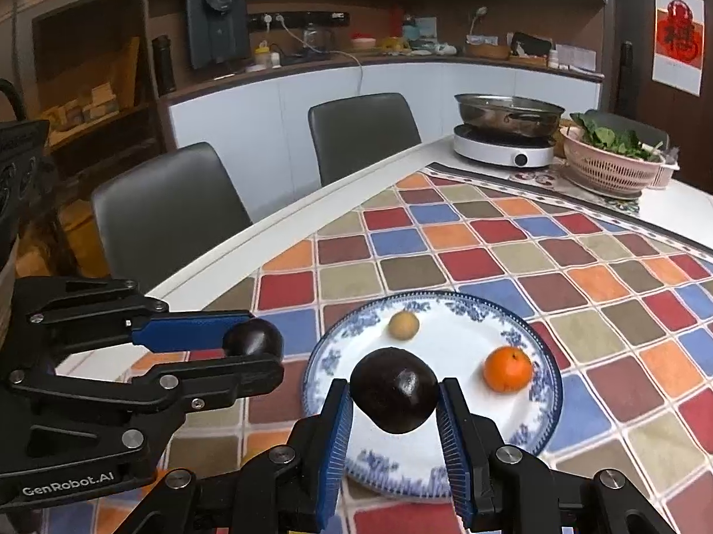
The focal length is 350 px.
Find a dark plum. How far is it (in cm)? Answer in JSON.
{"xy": [393, 386], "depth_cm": 10.9}
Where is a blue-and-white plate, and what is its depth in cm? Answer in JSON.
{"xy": [460, 327], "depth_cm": 34.1}
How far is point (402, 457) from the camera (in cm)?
23.5
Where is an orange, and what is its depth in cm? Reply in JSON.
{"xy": [508, 368], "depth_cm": 26.7}
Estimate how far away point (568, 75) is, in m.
1.387
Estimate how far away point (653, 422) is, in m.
0.238
